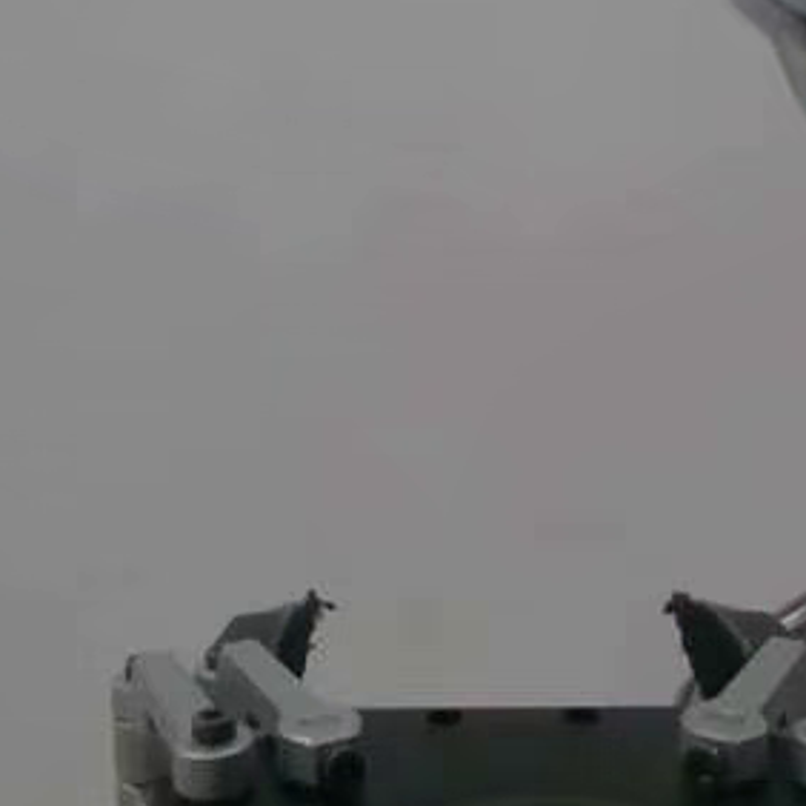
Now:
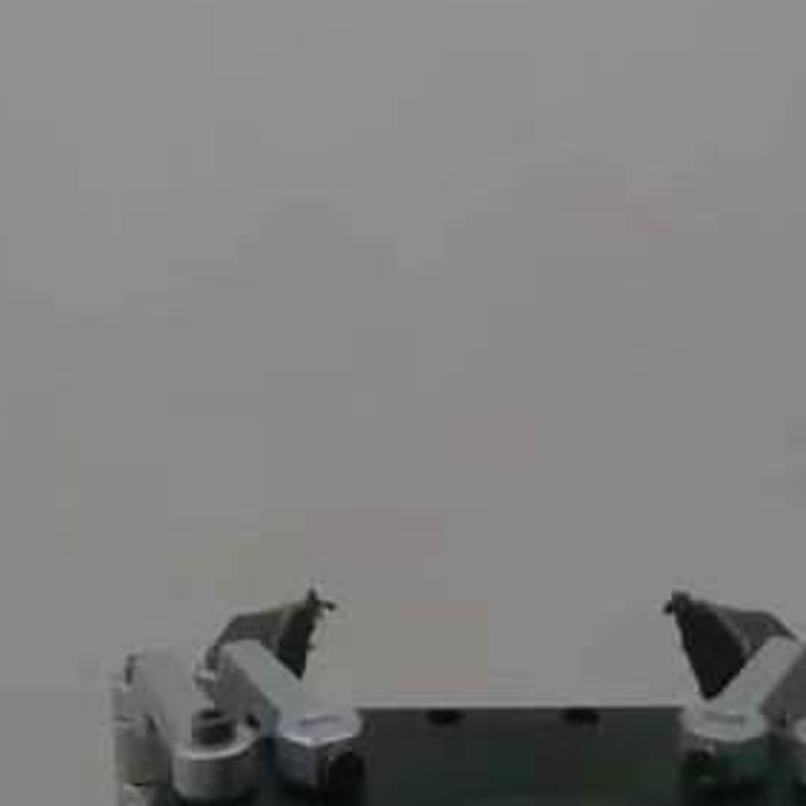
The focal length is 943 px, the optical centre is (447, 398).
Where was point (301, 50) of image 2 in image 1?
[240, 50]
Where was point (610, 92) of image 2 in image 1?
[515, 166]
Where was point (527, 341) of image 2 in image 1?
[388, 373]
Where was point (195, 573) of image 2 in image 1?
[16, 523]
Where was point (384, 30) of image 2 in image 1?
[322, 53]
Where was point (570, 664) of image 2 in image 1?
[361, 681]
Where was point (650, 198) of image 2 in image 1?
[529, 270]
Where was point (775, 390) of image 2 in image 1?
[601, 467]
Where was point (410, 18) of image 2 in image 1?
[349, 49]
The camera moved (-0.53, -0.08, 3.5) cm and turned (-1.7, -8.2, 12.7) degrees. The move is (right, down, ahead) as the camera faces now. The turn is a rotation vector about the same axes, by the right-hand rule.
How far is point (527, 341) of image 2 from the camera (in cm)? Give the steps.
Same point in image 1: (388, 373)
Lens distortion: small
With the camera's turn undone = (388, 373) rotated by (1.7, 8.2, -12.7) degrees = (515, 344)
Disparity in x = 515 − 527 = -12 px
Pixels from centre = 515 − 447 = 68 px
Depth = (focal length × move right − pixels from centre × move ahead) ÷ disparity = (943 × (-0.53) − 68 × 3.5) ÷ (-12) = (-499.79 − 238) ÷ (-12) = -737.79 ÷ (-12) = 61.5 cm
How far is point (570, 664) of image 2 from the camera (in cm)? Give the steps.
Same point in image 1: (361, 681)
Lens distortion: small
With the camera's turn undone = (361, 681) rotated by (1.7, 8.2, -12.7) degrees = (556, 648)
Disparity in y = 648 − 664 = -16 px
Pixels from centre = 648 − 398 = 250 px
Depth = (focal length × move down − pixels from centre × move ahead) ÷ disparity = (943 × (-0.08) − 250 × 3.5) ÷ (-16) = (-75.44 − 875) ÷ (-16) = -950.44 ÷ (-16) = 59.4 cm
